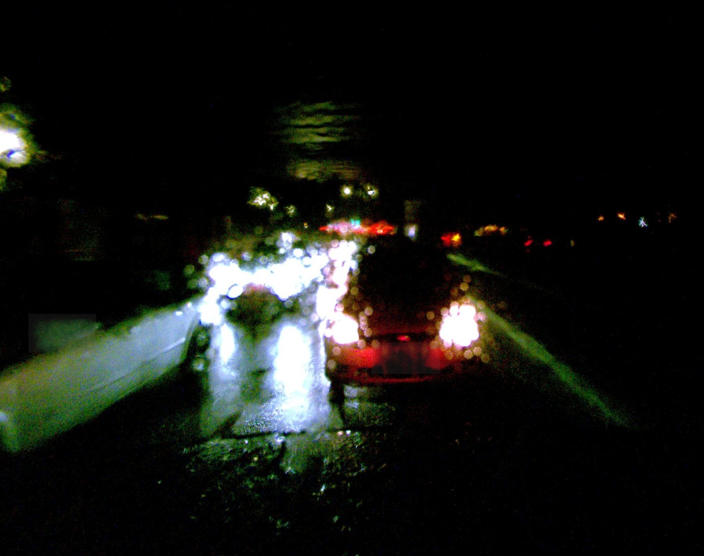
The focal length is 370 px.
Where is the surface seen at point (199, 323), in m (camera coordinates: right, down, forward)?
(-1.76, 0.52, 4.77)

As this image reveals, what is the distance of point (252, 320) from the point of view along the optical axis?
337 inches

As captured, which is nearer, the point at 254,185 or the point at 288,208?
the point at 254,185

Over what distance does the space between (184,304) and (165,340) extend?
2.14 feet

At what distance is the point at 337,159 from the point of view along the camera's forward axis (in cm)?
1616

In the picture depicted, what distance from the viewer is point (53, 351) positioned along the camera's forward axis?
2.81 metres

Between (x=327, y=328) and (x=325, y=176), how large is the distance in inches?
708

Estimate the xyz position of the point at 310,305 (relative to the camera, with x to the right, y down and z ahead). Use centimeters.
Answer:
(-96, 67, 956)

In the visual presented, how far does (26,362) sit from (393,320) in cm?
271

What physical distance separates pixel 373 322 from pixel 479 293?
5988 mm

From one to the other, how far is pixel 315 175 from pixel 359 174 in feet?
8.35

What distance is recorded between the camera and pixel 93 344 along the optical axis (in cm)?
323

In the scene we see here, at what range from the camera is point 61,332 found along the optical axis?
289 cm

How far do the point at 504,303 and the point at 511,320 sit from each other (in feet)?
5.52

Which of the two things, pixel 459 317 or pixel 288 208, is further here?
pixel 288 208

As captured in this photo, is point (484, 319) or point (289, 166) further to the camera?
point (289, 166)

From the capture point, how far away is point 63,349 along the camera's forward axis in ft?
9.34

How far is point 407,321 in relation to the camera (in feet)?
12.6

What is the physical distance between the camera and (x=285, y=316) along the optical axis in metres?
8.53

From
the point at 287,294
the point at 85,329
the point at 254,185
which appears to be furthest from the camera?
the point at 254,185

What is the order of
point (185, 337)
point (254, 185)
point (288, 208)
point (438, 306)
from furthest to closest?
1. point (288, 208)
2. point (254, 185)
3. point (185, 337)
4. point (438, 306)

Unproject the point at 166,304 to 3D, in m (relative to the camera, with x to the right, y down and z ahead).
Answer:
(-1.96, 0.27, 4.38)

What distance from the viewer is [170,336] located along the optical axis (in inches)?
166
